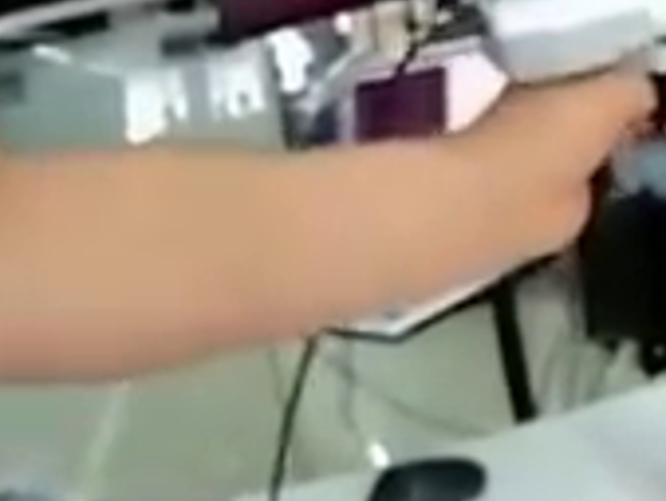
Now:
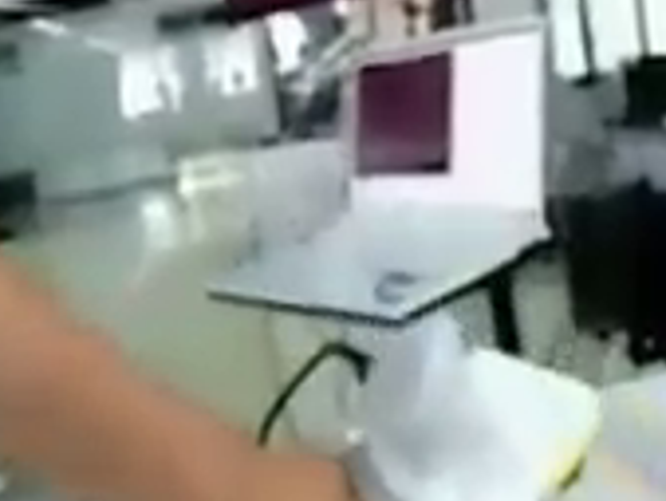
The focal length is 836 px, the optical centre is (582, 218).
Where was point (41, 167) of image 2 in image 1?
hidden
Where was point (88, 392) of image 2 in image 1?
moved
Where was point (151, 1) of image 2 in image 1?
[154, 25]
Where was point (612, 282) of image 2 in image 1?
[627, 292]
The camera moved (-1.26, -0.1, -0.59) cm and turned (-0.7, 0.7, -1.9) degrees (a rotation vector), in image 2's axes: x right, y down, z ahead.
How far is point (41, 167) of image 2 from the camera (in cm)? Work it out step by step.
Same point in image 1: hidden, so can't triangulate
Depth ≈ 436.9 cm
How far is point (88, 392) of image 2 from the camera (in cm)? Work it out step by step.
Same point in image 1: it moved, so can't triangulate
Depth ≈ 26.3 cm
